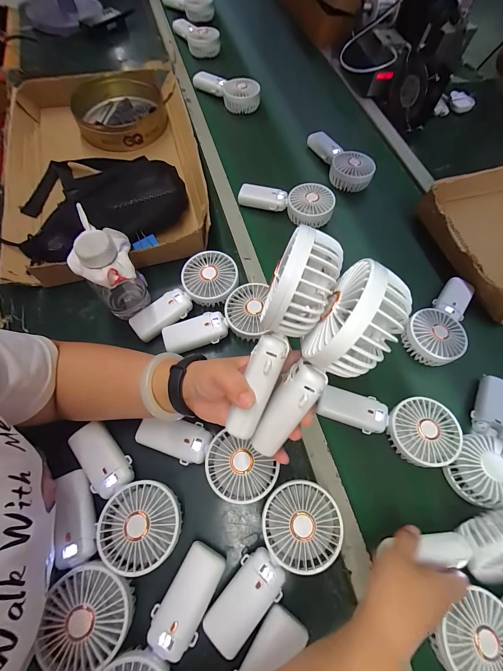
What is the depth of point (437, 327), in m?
0.469
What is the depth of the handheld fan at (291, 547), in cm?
33.3
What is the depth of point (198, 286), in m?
0.449
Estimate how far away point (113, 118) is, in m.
0.613
